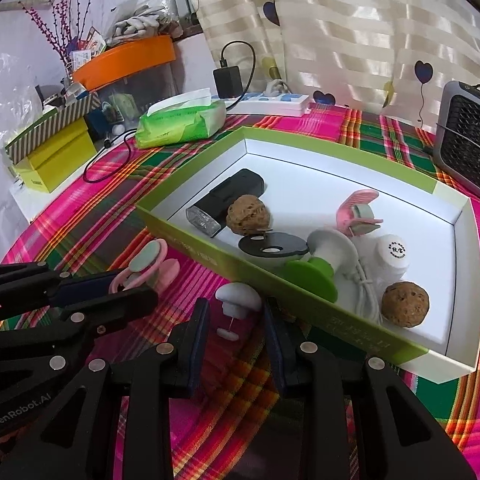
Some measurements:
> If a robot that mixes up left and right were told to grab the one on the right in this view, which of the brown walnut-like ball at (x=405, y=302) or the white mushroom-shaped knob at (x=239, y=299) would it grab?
The white mushroom-shaped knob.
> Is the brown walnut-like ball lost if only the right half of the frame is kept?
No.
